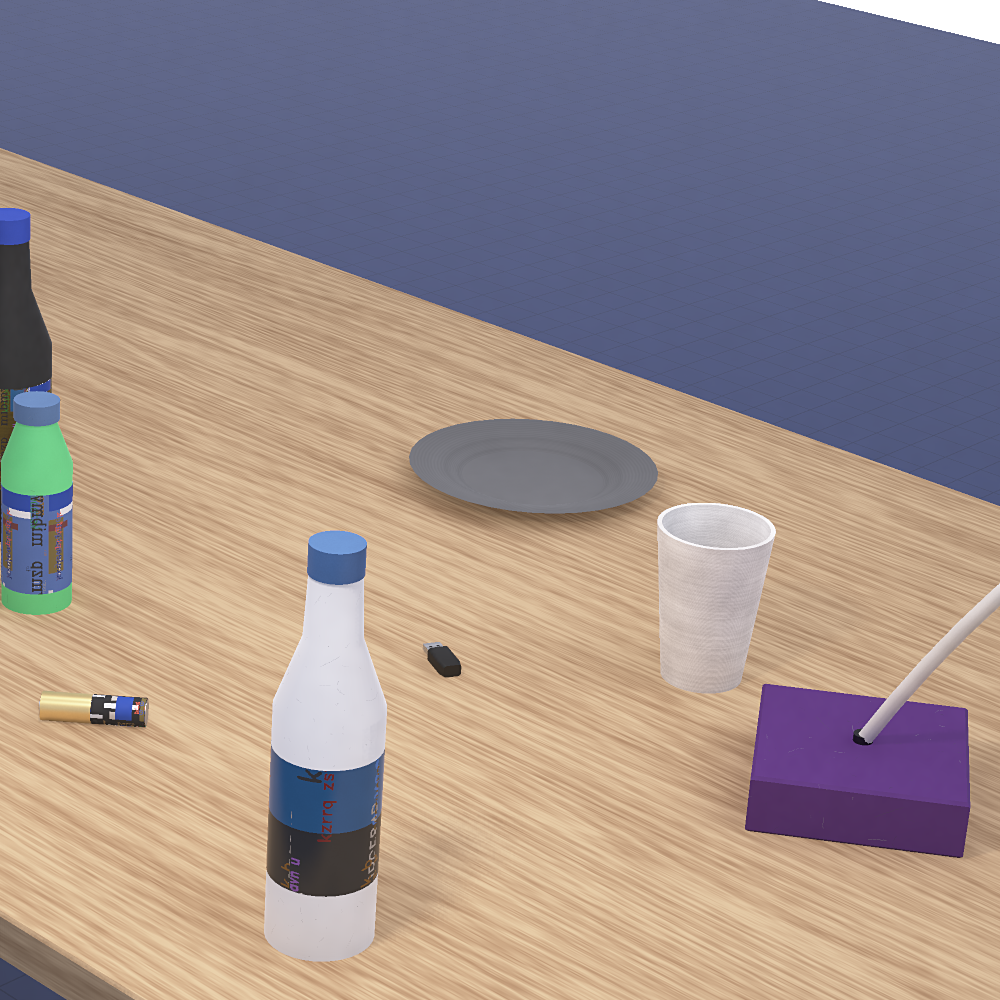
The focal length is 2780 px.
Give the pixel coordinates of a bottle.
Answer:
[36,509]

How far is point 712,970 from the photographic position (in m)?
1.498

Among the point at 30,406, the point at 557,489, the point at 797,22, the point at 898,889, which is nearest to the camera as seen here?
the point at 898,889

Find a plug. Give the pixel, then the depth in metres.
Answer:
(442, 659), 1.804 metres

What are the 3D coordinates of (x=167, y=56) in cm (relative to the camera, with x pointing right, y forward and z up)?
(-69.8, 583.6, 93.1)

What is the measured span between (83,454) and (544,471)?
351mm

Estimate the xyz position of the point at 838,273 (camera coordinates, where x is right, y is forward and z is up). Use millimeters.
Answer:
(579, 4755, 388)

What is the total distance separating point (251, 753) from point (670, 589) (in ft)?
0.963

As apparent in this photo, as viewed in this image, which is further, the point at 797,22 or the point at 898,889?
the point at 797,22

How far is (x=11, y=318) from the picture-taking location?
1899 mm

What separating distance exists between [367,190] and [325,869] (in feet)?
11.976

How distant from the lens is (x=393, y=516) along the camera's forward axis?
2.041m

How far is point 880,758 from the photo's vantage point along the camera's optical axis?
165.8 centimetres

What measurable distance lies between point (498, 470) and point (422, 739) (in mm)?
443

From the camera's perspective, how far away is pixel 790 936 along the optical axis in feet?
5.037

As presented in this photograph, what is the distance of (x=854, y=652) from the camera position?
187.8 cm

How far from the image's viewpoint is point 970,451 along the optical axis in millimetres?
4014

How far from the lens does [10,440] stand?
181.9 centimetres
